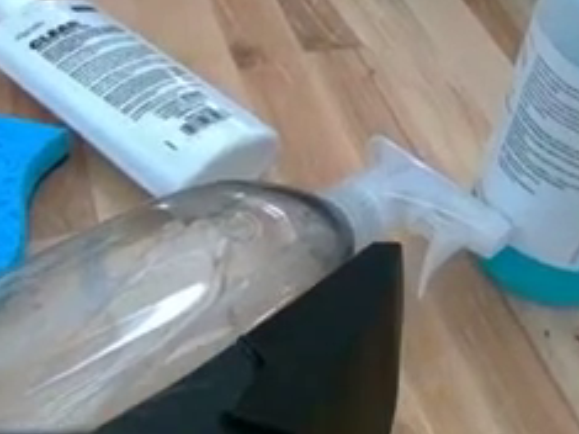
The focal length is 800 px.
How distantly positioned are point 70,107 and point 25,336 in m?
0.15

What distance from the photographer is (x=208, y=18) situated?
50.2 centimetres

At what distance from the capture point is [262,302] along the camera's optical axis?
29.3cm

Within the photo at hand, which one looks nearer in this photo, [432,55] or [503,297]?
[503,297]

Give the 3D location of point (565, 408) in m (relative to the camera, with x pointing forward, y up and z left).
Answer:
(0.333, -0.082, -0.117)

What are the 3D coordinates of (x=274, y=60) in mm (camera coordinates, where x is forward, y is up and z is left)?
(480, 93, 7)

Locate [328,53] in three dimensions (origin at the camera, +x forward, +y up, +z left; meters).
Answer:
(0.491, 0.101, -0.025)

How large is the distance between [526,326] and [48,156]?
23.1 centimetres

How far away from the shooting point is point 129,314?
28.4 centimetres

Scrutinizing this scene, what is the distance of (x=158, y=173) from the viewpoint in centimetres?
37.1

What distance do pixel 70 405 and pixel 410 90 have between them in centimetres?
27.9

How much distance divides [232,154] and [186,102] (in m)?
0.04

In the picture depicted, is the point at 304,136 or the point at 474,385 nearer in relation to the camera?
the point at 474,385

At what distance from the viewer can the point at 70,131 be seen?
1.382 feet

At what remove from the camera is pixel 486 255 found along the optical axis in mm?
342

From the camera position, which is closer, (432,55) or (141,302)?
(141,302)

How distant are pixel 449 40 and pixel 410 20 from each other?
31 millimetres

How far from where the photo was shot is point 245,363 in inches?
2.96

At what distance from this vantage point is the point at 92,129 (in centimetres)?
39.3

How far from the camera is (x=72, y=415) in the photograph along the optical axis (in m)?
0.27

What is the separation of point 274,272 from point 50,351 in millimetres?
75

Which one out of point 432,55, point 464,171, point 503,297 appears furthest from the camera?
point 432,55

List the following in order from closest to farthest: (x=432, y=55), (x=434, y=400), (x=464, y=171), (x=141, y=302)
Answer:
(x=141, y=302), (x=434, y=400), (x=464, y=171), (x=432, y=55)
